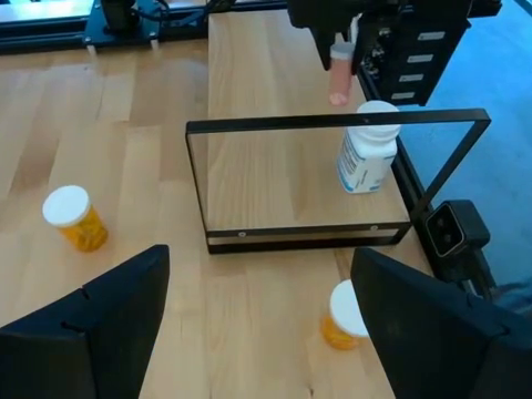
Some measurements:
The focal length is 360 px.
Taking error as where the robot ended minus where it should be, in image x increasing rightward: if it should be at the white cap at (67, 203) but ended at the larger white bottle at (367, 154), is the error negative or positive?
positive
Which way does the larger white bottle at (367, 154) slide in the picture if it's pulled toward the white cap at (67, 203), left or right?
left
